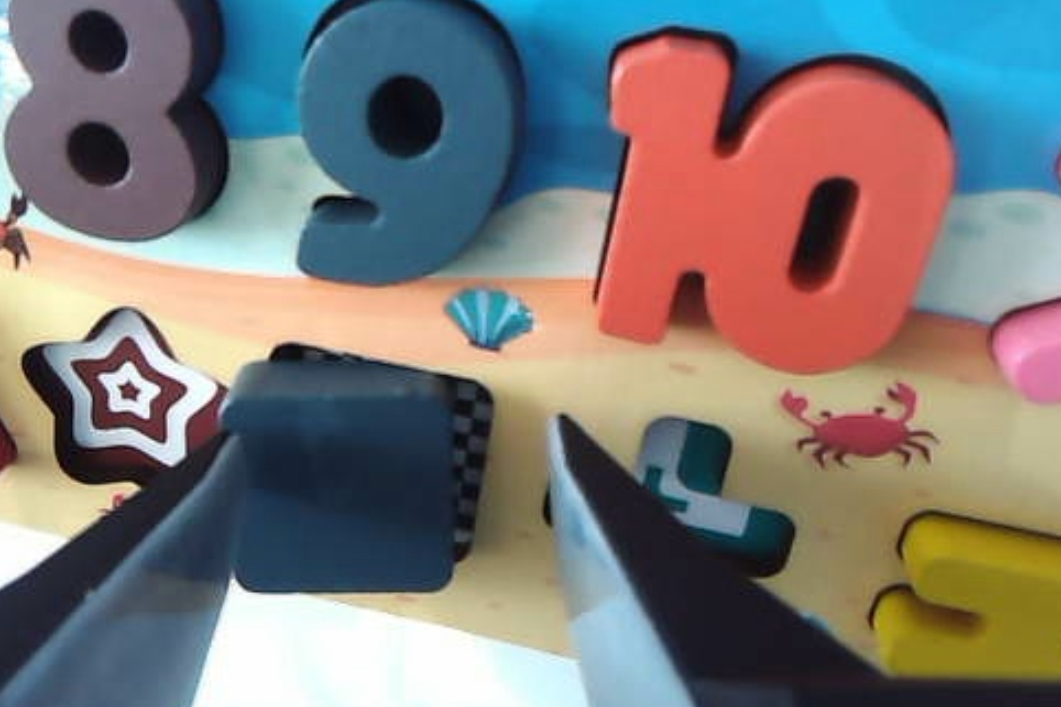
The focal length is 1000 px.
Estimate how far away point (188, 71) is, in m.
0.126
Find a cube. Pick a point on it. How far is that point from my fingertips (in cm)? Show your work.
Where the fingertips would meet: at (393, 452), depth ≈ 13.7 cm
Cube: at (346, 472), depth ≈ 14.0 cm
Forward = object depth − fingertip depth = 14.0 − 13.7 = 0.3 cm
Right of the fingertips ≈ -0.7 cm
Down from the fingertips ≈ 0.3 cm
Distance = √(forward² + right² + down²) = √(0.3² + (-0.7)² + 0.3²) = 0.8 cm
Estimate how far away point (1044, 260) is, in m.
0.123
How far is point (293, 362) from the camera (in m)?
0.148
